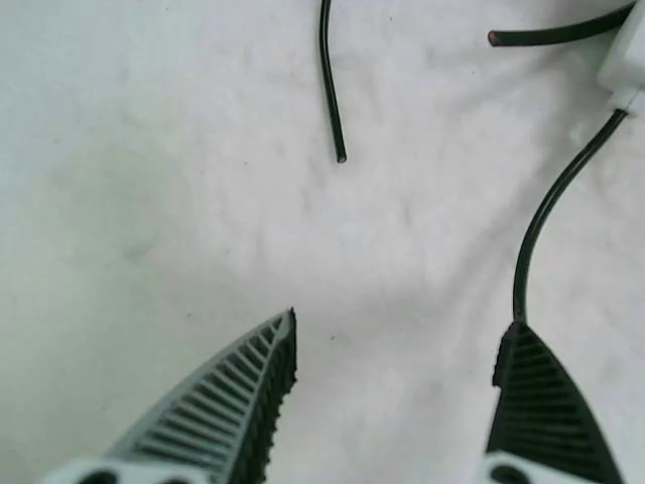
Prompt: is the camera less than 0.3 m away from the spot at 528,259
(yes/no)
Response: Yes

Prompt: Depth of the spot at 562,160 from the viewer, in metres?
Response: 0.148 m

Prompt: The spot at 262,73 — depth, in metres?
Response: 0.176 m

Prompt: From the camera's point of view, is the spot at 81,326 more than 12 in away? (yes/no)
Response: No

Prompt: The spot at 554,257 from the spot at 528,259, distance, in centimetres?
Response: 1.1 cm

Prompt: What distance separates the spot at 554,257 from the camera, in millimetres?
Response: 145 mm

